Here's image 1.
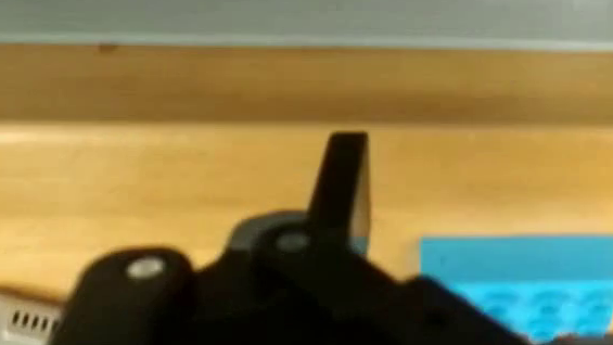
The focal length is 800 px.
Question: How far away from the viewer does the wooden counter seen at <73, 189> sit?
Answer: 24.7 centimetres.

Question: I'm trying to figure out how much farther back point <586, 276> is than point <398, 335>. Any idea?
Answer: 15.2 centimetres.

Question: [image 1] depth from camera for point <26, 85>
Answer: 24.6 centimetres.

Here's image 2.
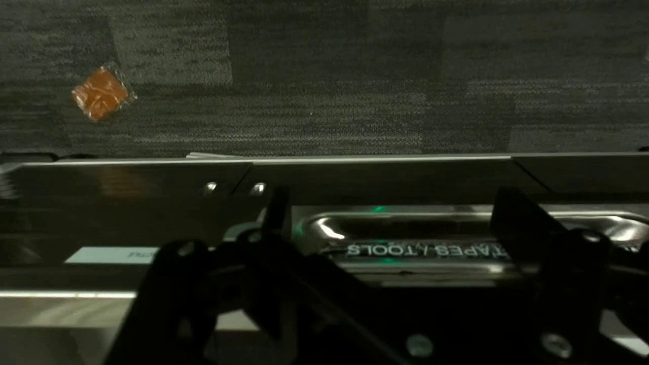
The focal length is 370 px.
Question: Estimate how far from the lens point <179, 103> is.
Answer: 110.4 centimetres.

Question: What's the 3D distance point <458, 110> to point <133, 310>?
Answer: 107.4 centimetres.

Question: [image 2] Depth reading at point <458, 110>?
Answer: 104.5 centimetres.

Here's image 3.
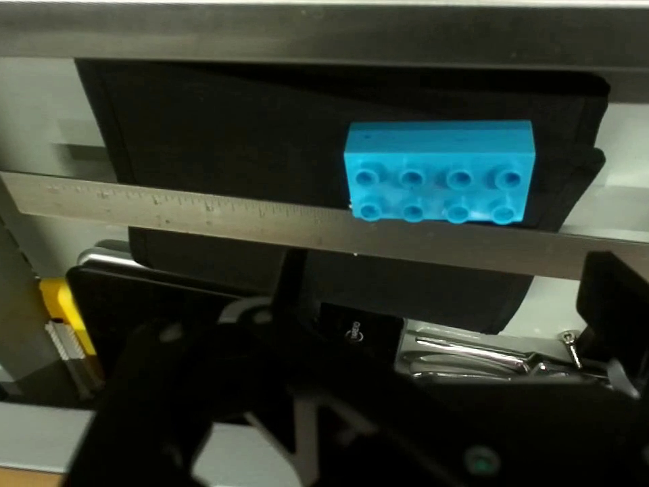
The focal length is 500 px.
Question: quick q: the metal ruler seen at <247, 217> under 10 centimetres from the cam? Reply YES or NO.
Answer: NO.

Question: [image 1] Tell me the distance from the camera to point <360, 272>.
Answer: 10.5 centimetres.

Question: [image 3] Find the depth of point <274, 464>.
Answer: 25.0 centimetres.

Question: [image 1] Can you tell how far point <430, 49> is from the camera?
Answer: 24.6 centimetres.

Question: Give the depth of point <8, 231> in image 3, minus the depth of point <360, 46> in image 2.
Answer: -68.8 centimetres.

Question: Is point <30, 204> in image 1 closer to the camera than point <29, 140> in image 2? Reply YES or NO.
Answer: YES.

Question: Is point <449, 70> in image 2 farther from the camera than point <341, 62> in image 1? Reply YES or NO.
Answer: YES.

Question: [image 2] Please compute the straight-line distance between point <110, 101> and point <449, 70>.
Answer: 98.8 centimetres.

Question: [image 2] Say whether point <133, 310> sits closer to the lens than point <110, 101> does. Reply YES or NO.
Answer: YES.

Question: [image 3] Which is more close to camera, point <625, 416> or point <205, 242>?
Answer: Point <625, 416>.

